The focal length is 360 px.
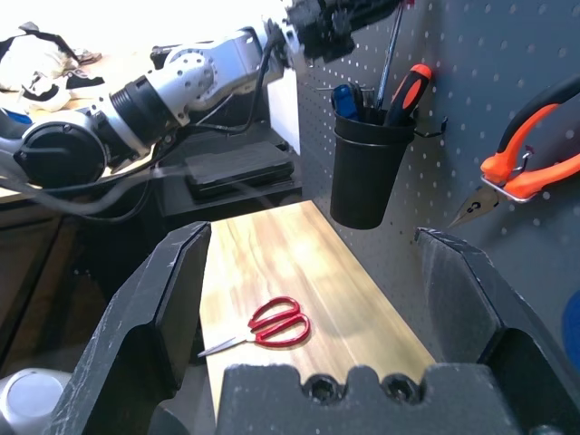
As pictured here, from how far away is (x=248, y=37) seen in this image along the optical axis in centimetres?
34.1

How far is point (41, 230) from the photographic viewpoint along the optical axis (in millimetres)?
1929

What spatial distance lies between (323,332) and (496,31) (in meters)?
0.414

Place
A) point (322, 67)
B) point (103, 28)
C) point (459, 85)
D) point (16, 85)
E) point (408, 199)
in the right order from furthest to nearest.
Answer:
1. point (103, 28)
2. point (16, 85)
3. point (322, 67)
4. point (408, 199)
5. point (459, 85)

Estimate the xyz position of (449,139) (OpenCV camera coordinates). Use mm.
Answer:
(168, -80, 356)

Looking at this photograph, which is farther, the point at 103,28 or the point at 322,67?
the point at 103,28

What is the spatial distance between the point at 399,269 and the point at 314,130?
34.2cm

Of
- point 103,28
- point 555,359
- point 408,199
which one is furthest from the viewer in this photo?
point 103,28

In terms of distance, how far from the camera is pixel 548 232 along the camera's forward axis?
274 mm

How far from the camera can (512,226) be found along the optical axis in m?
0.306

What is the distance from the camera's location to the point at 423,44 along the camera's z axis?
362 mm

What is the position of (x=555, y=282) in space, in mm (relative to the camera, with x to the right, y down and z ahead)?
(215, 50, 278)

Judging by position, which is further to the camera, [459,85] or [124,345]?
[459,85]

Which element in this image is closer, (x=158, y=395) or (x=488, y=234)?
(x=158, y=395)

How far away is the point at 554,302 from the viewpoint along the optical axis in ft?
0.928

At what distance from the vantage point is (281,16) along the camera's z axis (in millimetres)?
332

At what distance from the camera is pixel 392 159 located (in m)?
0.347

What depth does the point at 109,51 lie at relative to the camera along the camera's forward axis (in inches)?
77.47

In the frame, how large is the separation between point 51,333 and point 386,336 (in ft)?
4.322

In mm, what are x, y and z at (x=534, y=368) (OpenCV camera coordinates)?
(52, 31, 72)

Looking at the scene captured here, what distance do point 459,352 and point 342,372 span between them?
1.345 feet

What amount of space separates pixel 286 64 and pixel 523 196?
0.241 meters

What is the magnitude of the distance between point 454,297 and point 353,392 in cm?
5.6
